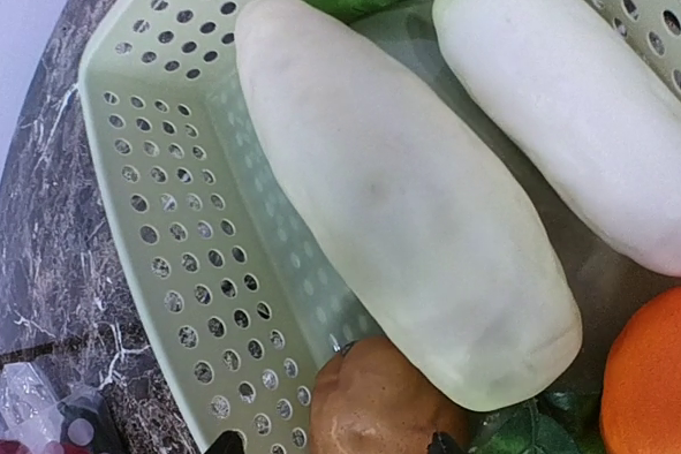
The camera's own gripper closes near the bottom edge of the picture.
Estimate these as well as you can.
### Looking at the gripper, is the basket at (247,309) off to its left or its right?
To bring the tool in line with the basket at (247,309), nudge it left.

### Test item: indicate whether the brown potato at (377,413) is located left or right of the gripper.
To line up with the brown potato at (377,413), the gripper must shift right.

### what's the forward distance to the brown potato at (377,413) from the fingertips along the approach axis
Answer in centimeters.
The gripper's remaining advance to be level with the brown potato at (377,413) is 2.8cm.

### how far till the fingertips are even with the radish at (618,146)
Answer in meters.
The approach depth from the fingertips to the radish at (618,146) is about 0.031m.

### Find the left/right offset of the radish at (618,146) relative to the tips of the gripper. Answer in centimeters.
The side-to-side move that centers the gripper on the radish at (618,146) is 7.9cm right.

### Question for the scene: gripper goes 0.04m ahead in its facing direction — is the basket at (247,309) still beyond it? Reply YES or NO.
YES

